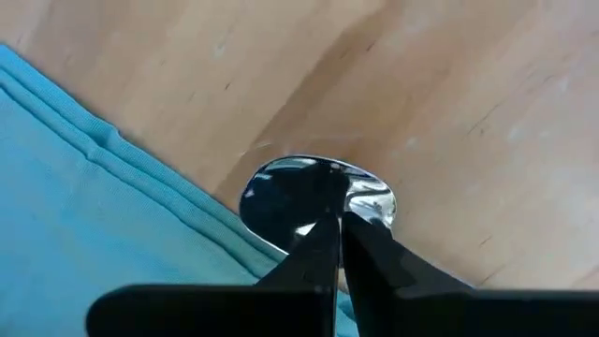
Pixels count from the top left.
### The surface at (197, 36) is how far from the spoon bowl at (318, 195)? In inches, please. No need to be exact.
3 inches

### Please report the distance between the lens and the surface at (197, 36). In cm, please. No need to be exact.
10 centimeters

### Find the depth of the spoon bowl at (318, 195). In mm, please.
108 millimeters

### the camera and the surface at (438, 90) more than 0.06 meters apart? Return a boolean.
True

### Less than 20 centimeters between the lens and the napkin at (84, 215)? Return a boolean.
True

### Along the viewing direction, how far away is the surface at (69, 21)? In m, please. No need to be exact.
0.10 meters

